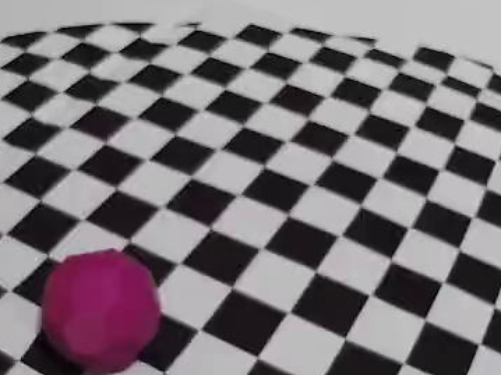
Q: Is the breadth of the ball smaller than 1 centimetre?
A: no
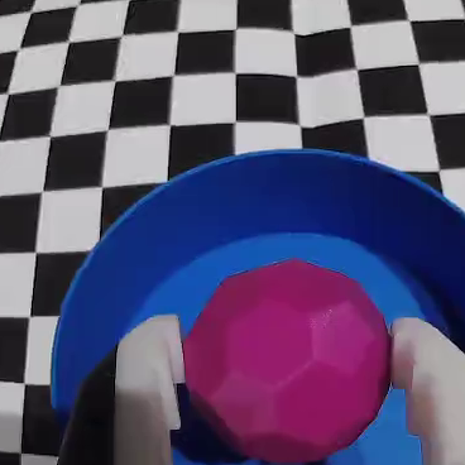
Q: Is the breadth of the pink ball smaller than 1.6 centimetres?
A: no
